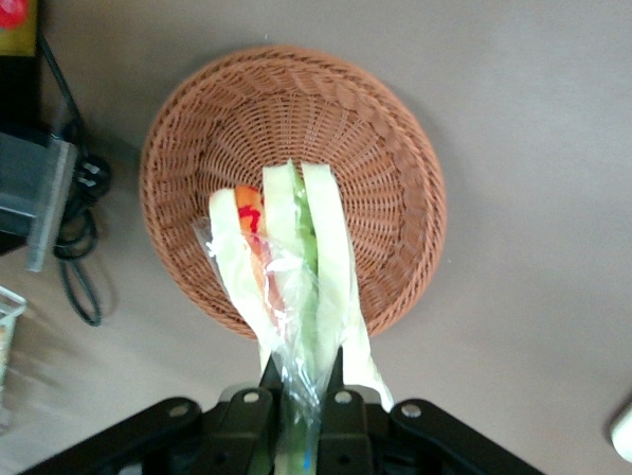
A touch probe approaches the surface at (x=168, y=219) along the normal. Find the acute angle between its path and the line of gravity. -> 62°
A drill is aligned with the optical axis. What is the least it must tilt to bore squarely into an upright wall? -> 64°
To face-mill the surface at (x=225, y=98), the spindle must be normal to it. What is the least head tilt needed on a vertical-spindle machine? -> 63°
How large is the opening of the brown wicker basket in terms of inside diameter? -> 27 cm
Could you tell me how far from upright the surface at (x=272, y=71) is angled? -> 30°
